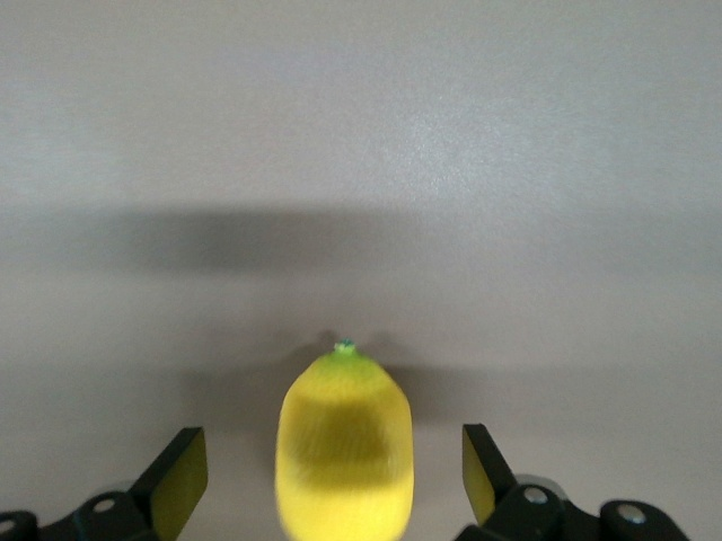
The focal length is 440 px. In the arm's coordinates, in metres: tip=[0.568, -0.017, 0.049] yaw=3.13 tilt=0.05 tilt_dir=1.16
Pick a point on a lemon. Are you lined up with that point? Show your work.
Lemon: pixel (344, 452)
Spot straight below the gripper: (334, 431)
Error right in the picture ≈ 0.004 m
Error up in the picture ≈ -0.004 m
Picture right, in the arm's axes = (cos(yaw), sin(yaw)) = (cos(3.13), sin(3.13)) = (-1.000, 0.012)
Picture up, in the arm's axes = (-sin(yaw), cos(yaw)) = (-0.012, -1.000)
Move = error right * picture right + error up * picture up = 0.004 * (-1.000, 0.012) + (-0.004) * (-0.012, -1.000) = (-0.004, 0.004) m
Goal = tip + move = (0.568, -0.017) + (-0.004, 0.004) = (0.564, -0.013) m
Distance to move = sqrt((-0.004)^2 + 0.004^2) = 0.006 m
Lined up (within 0.02 m)? 0.006 < 0.02, so yes
